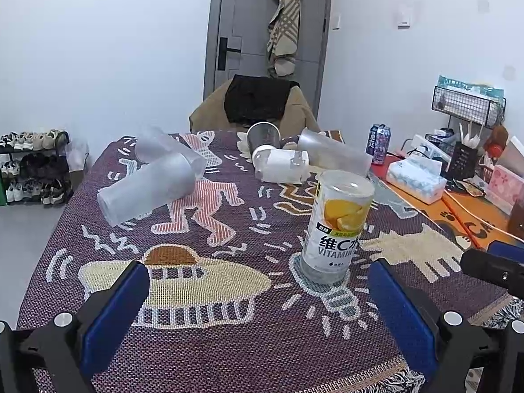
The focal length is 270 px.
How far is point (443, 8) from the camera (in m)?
0.825
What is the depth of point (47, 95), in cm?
148.4
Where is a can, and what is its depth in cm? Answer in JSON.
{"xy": [344, 194], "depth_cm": 26.1}
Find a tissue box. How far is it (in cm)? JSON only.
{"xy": [426, 186], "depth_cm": 55.1}
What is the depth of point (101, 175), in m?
0.491
